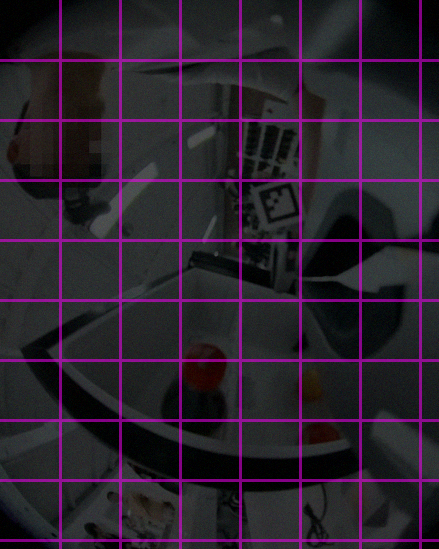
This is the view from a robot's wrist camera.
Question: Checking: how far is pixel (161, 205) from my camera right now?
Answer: 258.6 centimetres

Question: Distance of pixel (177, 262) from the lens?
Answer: 390.9 centimetres

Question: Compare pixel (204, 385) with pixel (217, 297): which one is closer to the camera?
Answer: pixel (204, 385)

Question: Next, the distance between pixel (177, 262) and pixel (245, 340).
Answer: 374.1 centimetres

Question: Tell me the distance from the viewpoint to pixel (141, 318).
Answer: 19.4 centimetres

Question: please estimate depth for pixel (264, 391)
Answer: 27.7 centimetres

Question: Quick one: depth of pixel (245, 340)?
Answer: 43.4 centimetres

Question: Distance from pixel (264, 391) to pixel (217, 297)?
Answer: 29.2 centimetres

